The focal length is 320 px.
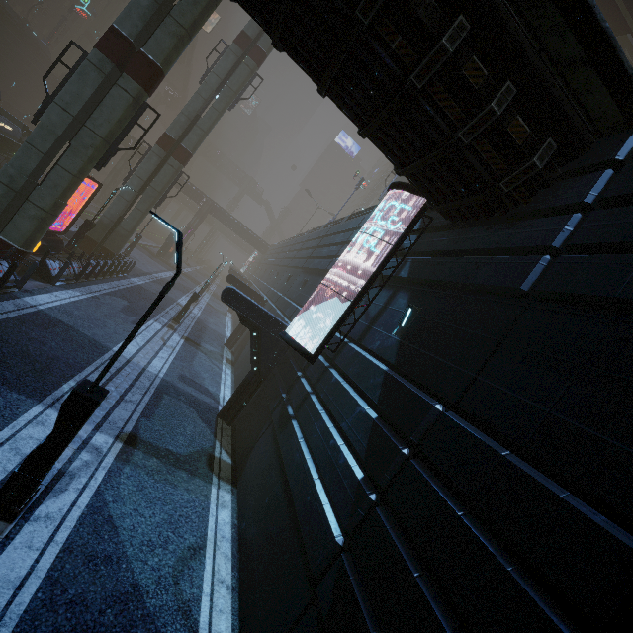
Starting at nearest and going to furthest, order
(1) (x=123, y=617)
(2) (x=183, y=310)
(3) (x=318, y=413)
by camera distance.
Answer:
(1) (x=123, y=617) → (3) (x=318, y=413) → (2) (x=183, y=310)

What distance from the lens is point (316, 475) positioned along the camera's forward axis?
6.96 metres

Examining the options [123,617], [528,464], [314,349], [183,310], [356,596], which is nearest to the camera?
[528,464]

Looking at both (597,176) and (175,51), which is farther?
(175,51)

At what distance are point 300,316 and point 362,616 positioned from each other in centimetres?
1186

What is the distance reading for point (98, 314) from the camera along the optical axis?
14.9 metres

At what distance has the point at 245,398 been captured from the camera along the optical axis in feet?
44.3

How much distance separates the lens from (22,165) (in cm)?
1194

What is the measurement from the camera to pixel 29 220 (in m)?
12.2

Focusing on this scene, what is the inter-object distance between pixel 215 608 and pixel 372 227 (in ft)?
44.6

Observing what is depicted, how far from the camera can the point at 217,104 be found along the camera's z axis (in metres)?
22.6

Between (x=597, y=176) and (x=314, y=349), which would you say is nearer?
(x=597, y=176)

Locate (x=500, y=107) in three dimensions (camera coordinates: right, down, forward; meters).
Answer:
(3.25, -3.68, 5.57)

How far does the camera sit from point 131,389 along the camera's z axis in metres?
11.2

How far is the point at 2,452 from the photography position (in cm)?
629

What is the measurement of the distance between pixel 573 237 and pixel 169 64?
607 inches

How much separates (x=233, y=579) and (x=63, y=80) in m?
17.5

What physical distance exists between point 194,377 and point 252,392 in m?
4.01

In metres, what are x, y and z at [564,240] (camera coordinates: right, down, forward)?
(4.24, -1.29, 5.41)

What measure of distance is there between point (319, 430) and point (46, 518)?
5.46 m

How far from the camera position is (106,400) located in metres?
9.76

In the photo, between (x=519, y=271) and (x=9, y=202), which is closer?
(x=519, y=271)

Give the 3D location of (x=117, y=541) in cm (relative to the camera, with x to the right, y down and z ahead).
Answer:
(-392, 443, 623)
